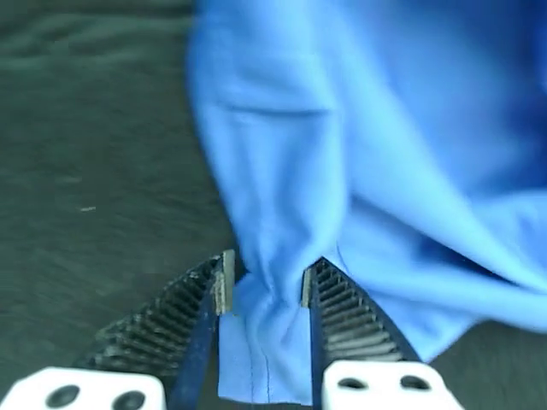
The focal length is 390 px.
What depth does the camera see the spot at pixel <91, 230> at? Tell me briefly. Around 5.6 in.
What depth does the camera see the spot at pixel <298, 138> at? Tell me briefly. Around 4.8 in.
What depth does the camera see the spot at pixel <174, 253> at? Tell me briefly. Around 5.8 in.
